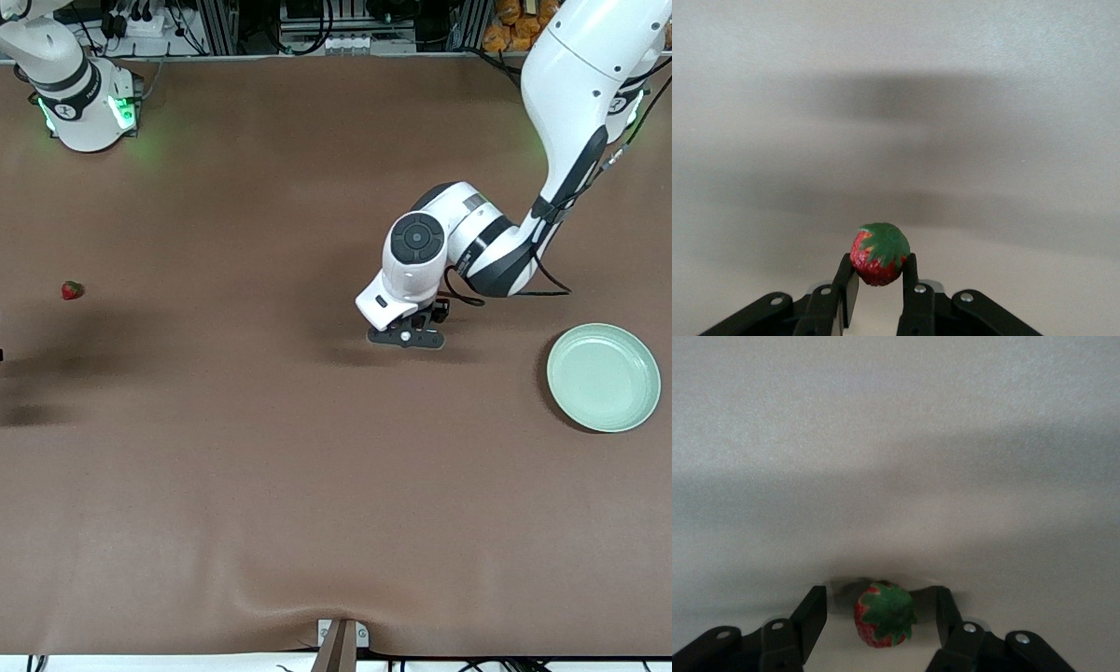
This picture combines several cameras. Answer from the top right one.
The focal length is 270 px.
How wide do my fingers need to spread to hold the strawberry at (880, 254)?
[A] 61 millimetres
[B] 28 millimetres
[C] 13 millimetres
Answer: B
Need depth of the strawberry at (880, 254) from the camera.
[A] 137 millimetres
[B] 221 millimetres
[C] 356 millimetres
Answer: A
